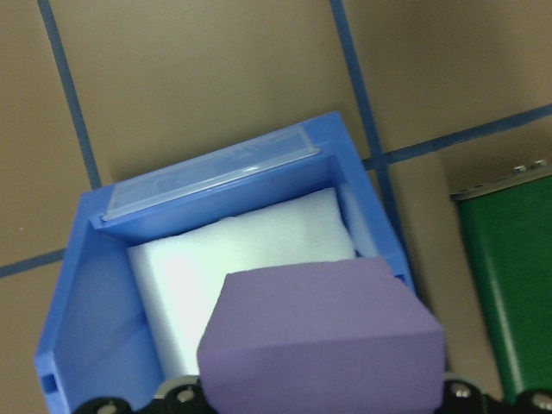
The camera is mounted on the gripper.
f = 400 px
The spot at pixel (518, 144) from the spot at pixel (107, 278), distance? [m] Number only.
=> 0.338
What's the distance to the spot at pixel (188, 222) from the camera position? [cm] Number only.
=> 31.2
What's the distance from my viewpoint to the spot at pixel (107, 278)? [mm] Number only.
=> 286
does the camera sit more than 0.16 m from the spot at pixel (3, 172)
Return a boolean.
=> true
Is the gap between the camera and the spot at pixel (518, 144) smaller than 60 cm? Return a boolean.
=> true
